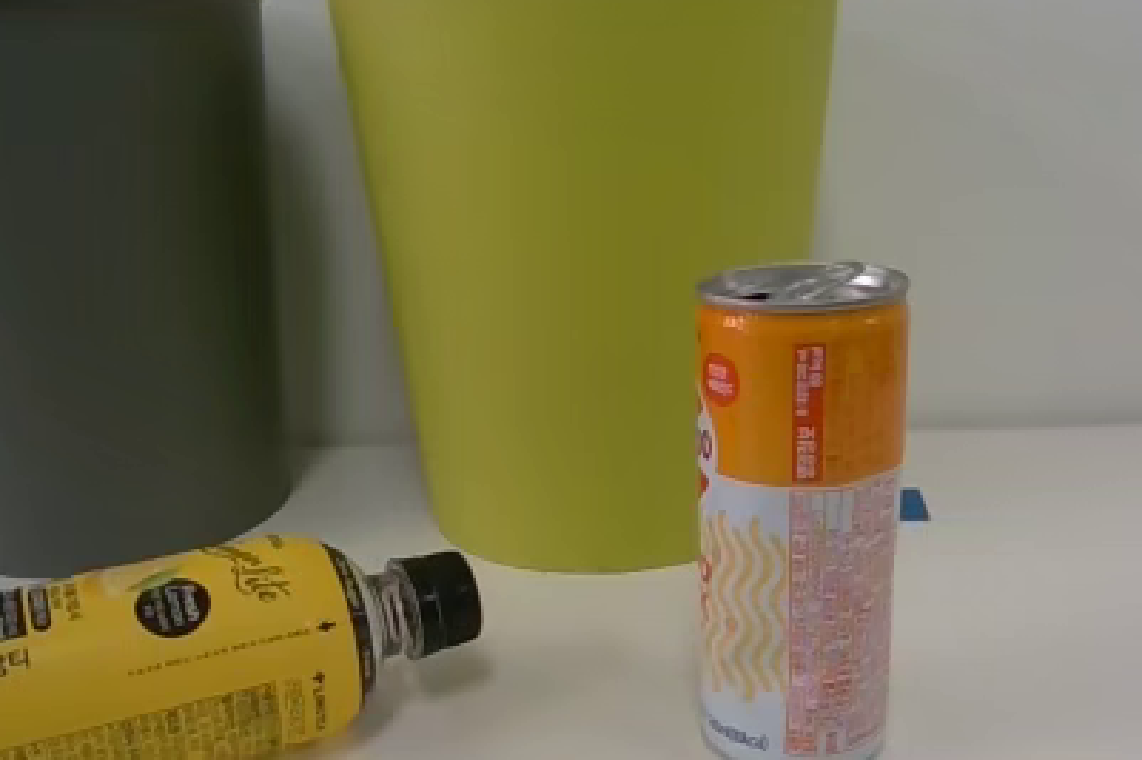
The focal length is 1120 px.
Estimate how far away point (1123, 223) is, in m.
0.541
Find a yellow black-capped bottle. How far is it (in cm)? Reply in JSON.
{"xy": [118, 695], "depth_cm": 29.5}
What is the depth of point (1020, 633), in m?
0.380
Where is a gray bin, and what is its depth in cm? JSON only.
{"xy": [69, 268], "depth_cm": 43.3}
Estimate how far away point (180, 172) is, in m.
0.442
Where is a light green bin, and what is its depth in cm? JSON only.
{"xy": [593, 226], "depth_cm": 39.3}
